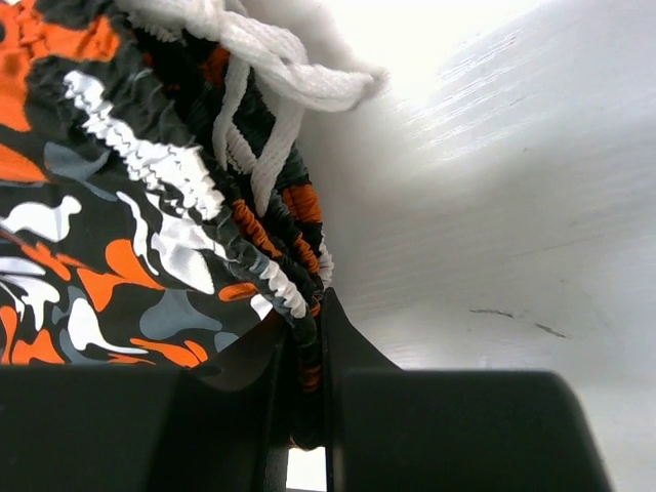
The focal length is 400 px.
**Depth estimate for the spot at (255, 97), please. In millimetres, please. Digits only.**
123

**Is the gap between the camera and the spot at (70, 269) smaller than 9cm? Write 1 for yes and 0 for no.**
0

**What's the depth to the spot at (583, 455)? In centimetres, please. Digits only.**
3.0

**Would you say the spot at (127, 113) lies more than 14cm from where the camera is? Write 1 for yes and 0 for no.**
0

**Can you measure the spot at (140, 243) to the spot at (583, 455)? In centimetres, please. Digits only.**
14.9

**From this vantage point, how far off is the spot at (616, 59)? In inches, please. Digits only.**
3.8

